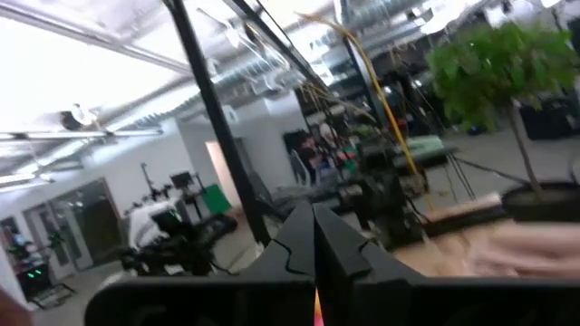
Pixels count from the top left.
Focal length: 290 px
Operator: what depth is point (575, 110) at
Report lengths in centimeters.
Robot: 324.8 cm
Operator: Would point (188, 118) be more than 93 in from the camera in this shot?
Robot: yes
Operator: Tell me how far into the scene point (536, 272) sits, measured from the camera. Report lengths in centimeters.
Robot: 47.0 cm
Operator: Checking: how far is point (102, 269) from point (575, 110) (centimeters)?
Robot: 659.5 cm
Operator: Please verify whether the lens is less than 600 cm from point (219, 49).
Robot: yes
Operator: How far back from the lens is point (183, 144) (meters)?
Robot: 4.818 m
